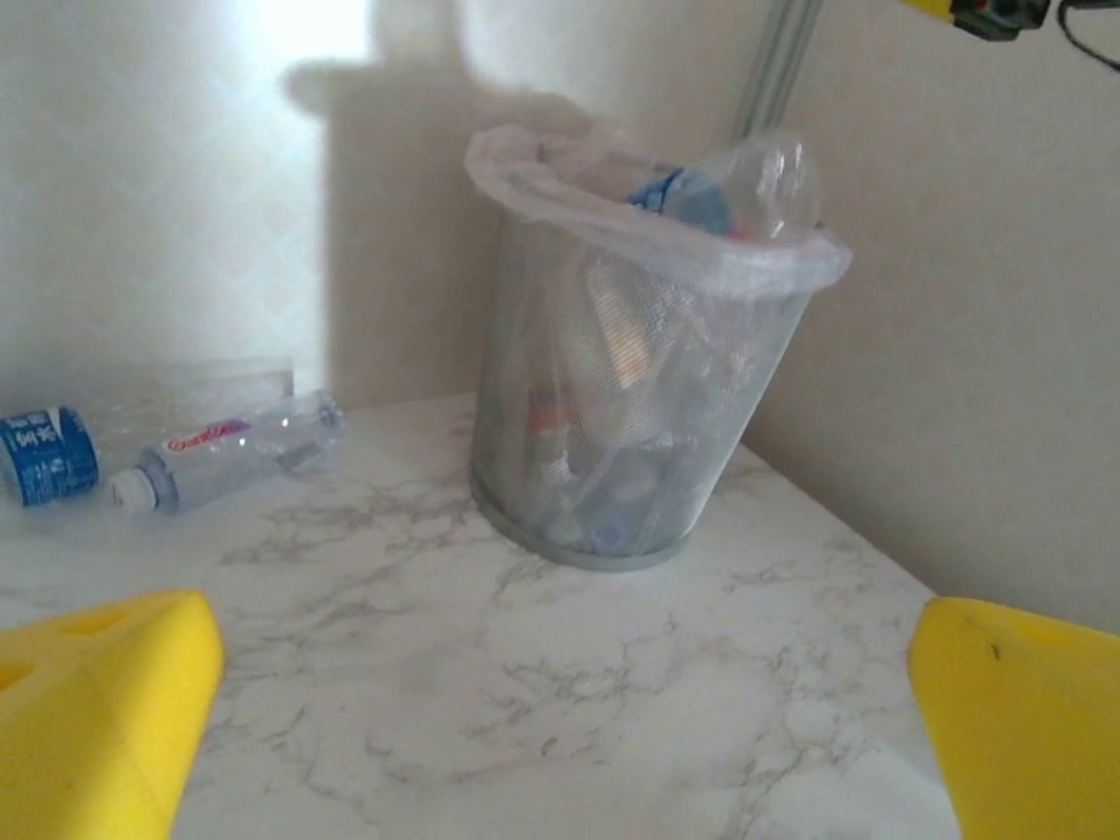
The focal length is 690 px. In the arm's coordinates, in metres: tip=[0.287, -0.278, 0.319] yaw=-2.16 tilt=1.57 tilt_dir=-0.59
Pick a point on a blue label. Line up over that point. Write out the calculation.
Blue label: at (702, 207)
Where the gripper would land: below the picture
Offset right in the picture ~ 0.079 m
Offset up in the picture ~ 0.342 m
Picture right, in the arm's axes = (cos(yaw), sin(yaw)) = (cos(-2.16), sin(-2.16)) = (-0.556, -0.831)
Picture up, in the arm's axes = (-sin(yaw), cos(yaw)) = (0.831, -0.556)
Move = offset right * picture right + offset up * picture up = 0.079 * (-0.556, -0.831) + 0.342 * (0.831, -0.556) = (0.240, -0.256) m
New position = tip + move = (0.287, -0.278) + (0.240, -0.256) = (0.527, -0.534) m
Distance to move = sqrt(0.240**2 + (-0.256)**2) = 0.351 m
Lined up before the move (within 0.02 m)? 0.351 >= 0.02, so no
